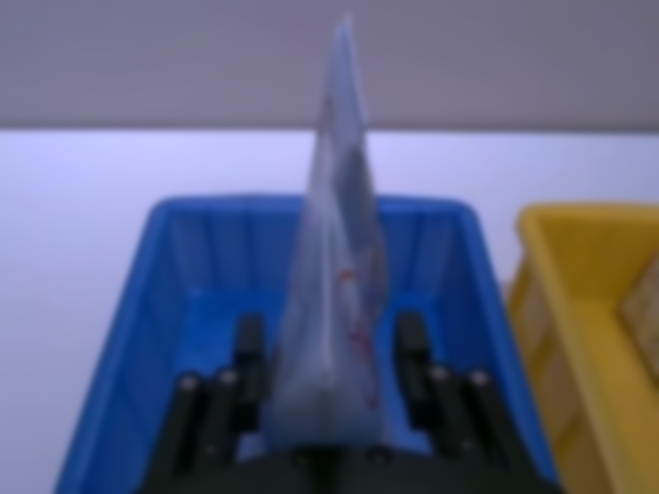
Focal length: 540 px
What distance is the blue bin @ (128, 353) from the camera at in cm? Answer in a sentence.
I'd say 25.5 cm.
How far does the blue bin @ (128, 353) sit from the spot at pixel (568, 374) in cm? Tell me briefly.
Straight line: 21.2 cm.
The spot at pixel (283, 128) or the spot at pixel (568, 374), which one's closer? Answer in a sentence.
The spot at pixel (568, 374) is closer to the camera.
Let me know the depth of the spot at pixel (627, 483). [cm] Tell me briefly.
20.2 cm from the camera.
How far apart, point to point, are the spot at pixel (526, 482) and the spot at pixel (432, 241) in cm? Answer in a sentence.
I get 22.9 cm.
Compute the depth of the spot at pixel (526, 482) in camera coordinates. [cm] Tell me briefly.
Looks like 11.6 cm.
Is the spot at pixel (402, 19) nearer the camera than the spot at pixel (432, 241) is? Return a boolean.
false
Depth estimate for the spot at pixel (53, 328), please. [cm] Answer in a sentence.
The camera is 32.7 cm from the spot at pixel (53, 328).
